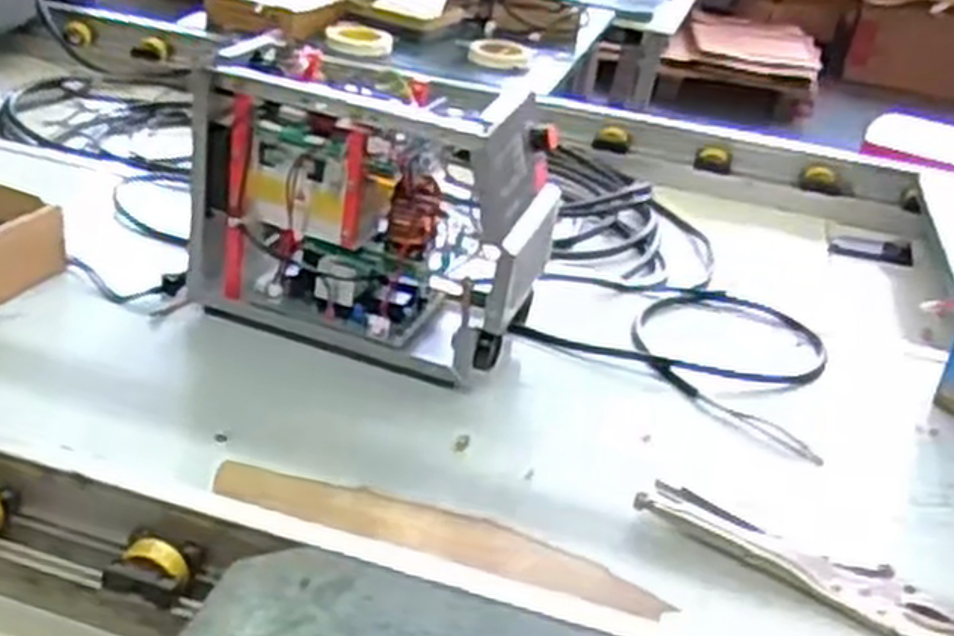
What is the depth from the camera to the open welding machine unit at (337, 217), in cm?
99.5
